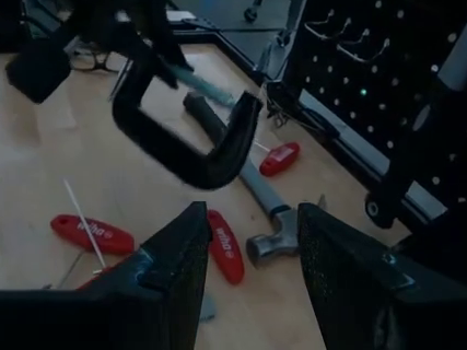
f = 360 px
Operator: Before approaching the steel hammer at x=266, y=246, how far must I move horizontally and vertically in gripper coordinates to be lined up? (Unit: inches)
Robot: Right: 1.3 inches and down: 5.3 inches
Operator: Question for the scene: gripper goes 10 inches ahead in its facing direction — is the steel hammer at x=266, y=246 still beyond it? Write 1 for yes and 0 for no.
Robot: 0
